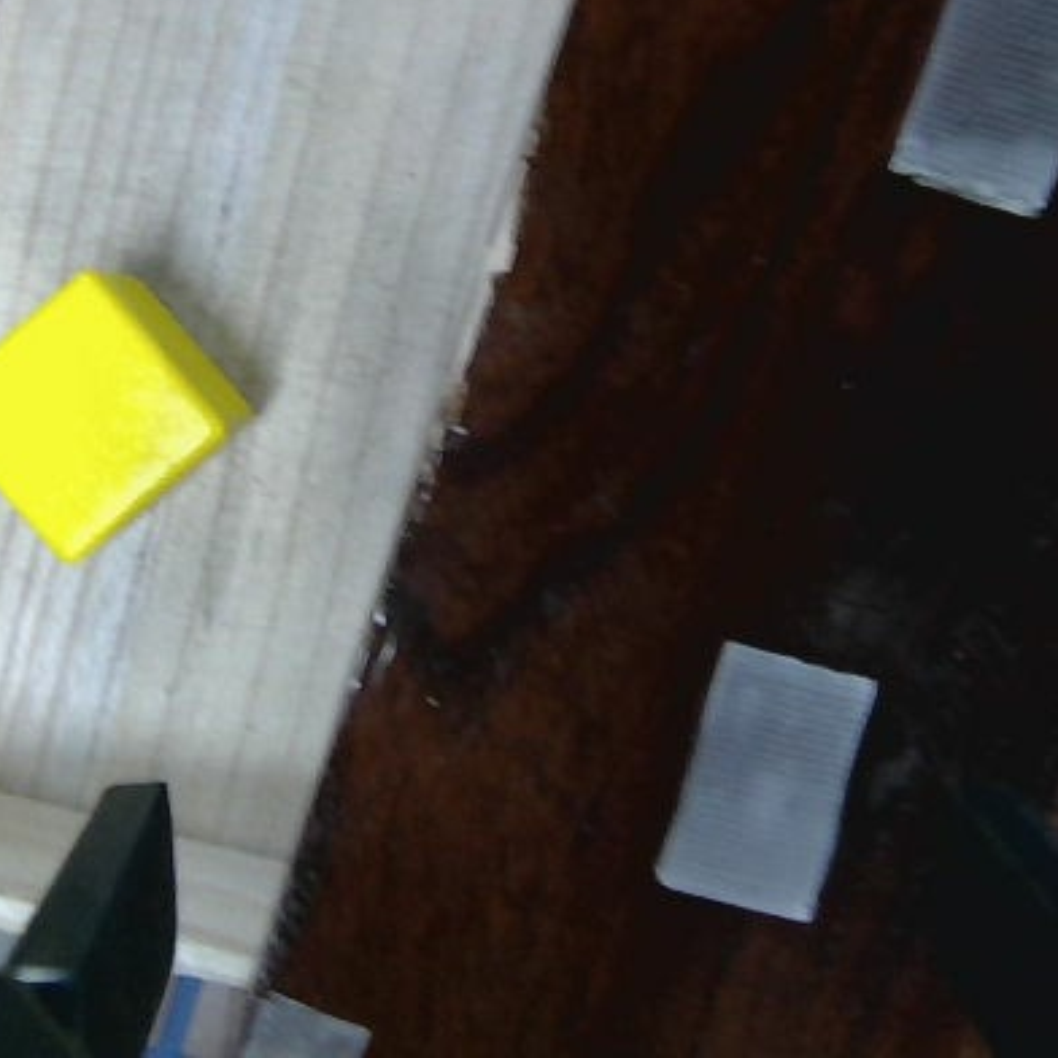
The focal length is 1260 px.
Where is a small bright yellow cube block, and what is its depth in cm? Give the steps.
Location: (98, 403)
Edges: (0, 488), (182, 331)
Apparent size = √((182 - 0)² + (488 - 331)²) = 240 px
True size ≈ 5.4 cm
Distance from the camera = focal length · true size / apparent size = 1260 · 5.4 / 240 = 28.4 cm
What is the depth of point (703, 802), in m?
0.25
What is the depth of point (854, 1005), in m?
0.26
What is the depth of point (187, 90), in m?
0.33
